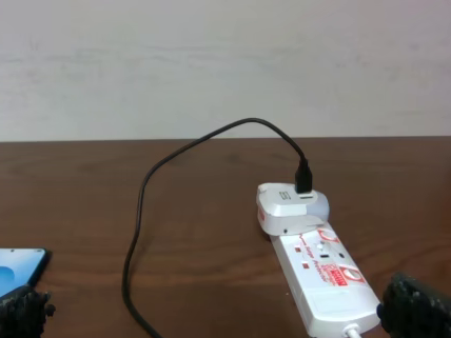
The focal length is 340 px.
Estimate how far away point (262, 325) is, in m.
0.28
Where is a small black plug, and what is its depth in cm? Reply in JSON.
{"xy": [302, 175], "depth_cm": 34.5}
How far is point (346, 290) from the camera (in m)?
0.28
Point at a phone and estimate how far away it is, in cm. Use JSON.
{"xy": [0, 269], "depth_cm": 33.0}
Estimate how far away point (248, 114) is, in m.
0.61
